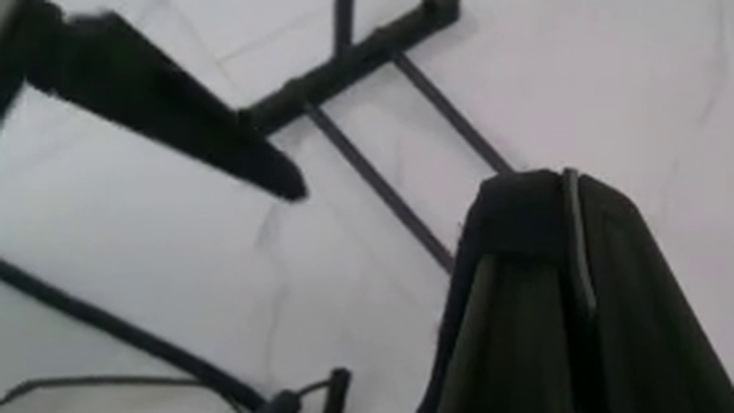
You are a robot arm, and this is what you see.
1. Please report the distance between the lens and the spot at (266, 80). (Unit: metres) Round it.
1.17
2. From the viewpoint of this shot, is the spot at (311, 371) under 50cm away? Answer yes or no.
no
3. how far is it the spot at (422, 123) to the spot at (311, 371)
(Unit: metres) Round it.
0.37
